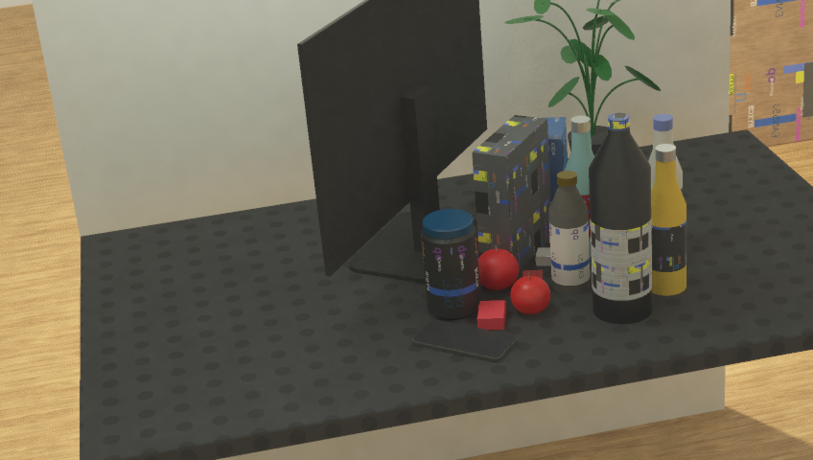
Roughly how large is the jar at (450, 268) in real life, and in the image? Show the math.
True size ≈ 16.7 cm
Opposite edges: (446, 209), (455, 319)
Apparent size = √((455 - 446)² + (319 - 209)²) = 110 px
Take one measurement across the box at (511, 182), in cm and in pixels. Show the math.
True size ≈ 21.9 cm
Opposite edges: (509, 120), (515, 257)
Apparent size = √((515 - 509)² + (257 - 120)²) = 137 px
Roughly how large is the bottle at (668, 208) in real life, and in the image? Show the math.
True size ≈ 23.6 cm
Opposite edges: (668, 144), (668, 294)
Apparent size = 294 - 144 = 150 px
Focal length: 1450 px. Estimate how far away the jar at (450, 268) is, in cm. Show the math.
Depth = focal length × true size / apparent size = 1450 × 16.7 / 110 = 220.1 cm
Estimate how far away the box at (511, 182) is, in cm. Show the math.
Depth = focal length × true size / apparent size = 1450 × 21.9 / 137 = 231.8 cm
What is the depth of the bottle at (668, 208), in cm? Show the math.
Depth = focal length × true size / apparent size = 1450 × 23.6 / 150 = 228.1 cm
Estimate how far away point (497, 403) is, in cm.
200.9
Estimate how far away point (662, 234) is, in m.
2.151
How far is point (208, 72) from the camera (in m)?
2.603
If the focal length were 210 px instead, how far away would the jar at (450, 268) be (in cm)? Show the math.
Depth = focal length × true size / apparent size = 210 × 16.7 / 110 = 31.9 cm
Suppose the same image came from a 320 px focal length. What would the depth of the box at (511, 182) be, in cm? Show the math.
Depth = focal length × true size / apparent size = 320 × 21.9 / 137 = 51.2 cm
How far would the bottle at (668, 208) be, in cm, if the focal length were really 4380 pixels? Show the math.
Depth = focal length × true size / apparent size = 4380 × 23.6 / 150 = 689.1 cm
